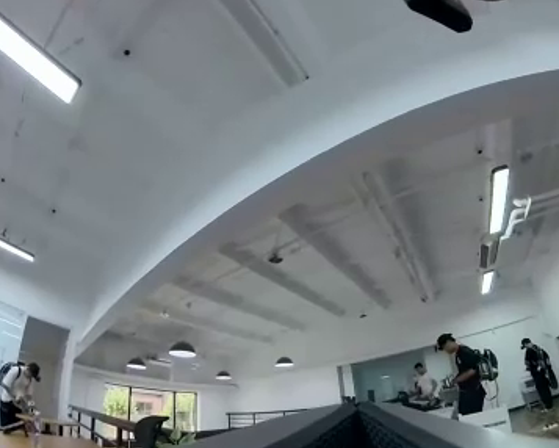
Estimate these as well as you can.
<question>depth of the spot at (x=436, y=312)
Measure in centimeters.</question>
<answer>478.8cm</answer>
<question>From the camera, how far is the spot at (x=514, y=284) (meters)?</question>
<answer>4.005m</answer>
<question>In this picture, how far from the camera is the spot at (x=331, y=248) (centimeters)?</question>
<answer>405.6cm</answer>
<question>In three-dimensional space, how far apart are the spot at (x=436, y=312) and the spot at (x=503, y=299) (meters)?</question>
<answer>1.884m</answer>
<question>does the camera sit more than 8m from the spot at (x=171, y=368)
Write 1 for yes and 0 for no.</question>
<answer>0</answer>
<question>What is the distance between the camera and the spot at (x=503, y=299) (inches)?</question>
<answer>156.0in</answer>
